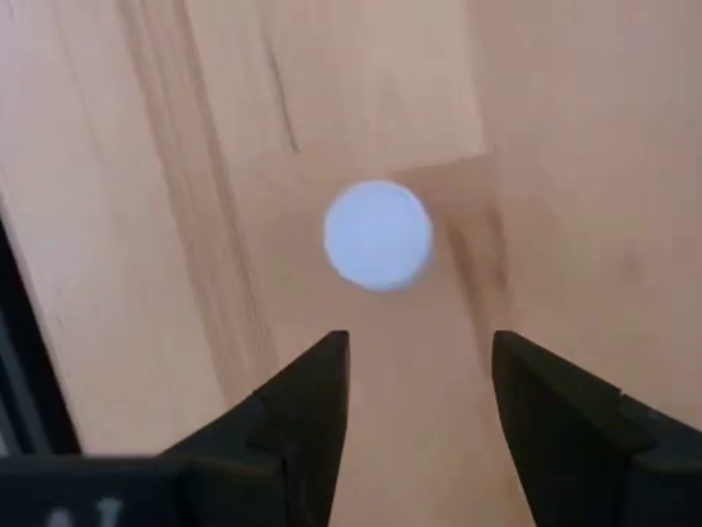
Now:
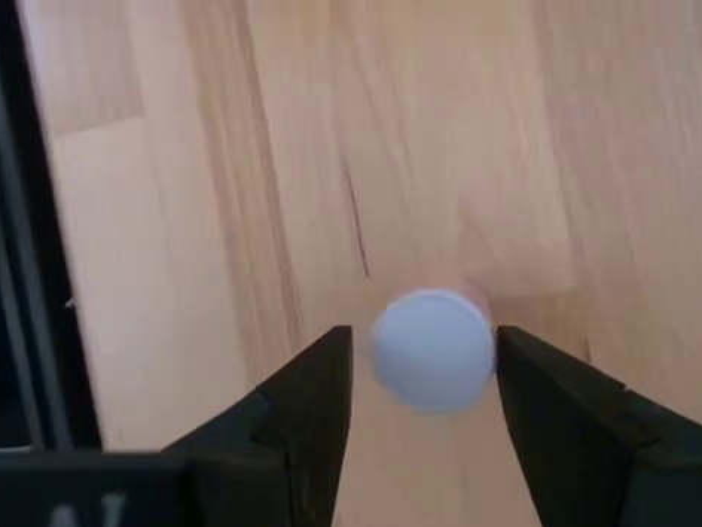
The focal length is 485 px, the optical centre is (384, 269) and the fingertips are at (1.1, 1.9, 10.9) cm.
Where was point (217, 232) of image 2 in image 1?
[143, 116]
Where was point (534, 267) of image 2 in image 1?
[447, 136]
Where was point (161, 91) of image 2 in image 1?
out of view
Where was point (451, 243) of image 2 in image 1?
[373, 116]
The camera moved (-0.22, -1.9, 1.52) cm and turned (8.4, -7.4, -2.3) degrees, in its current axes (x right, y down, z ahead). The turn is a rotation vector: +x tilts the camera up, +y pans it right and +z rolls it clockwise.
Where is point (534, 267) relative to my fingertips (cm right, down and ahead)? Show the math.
In image 1: (447, 136)
Lens distortion: small
With the camera's turn undone = (447, 136) rotated by (-8.4, 7.4, 2.3) degrees = (513, 212)
Shift in y = 212 - 267 = -55 px
Pixels from centre = 212 - 269 = -57 px
Depth = (focal length × move down - pixels from centre × move ahead) / shift = (485 × (-1.9) - (-57) × 1.52) / (-55) = (-921.5 - (-86.64)) / (-55) = -834.86 / (-55) = 15.2 cm
Right of the camera = (x - centre x) × depth / focal length = (534 - 384) × 15.2 / 485 = 4.7 cm
Down from the camera = (y - centre y) × depth / focal length = (267 - 269) × 15.2 / 485 = -0.1 cm
Offset = (right, down, depth) - fingertips = (4.7, -0.1, 15.2) - (1.1, 1.9, 10.9) = (3.6, -2.0, 4.3) cm
Would closing now pinch that exact spot? no
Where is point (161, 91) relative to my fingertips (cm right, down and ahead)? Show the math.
In image 1: out of view, so can't triangulate
Depth by eye ≈ 16.9 cm
Right of the camera = (x - centre x) × depth / focal length = (161 - 384) × 16.9 / 485 = -7.8 cm
Down from the camera = (y - centre y) × depth / focal length = (91 - 269) × 16.9 / 485 = -6.2 cm
Offset = (right, down, depth) - fingertips = (-7.8, -6.2, 16.9) - (1.1, 1.9, 10.9) = (-8.9, -8.1, 6.0) cm
Would closing now pinch that exact spot? no
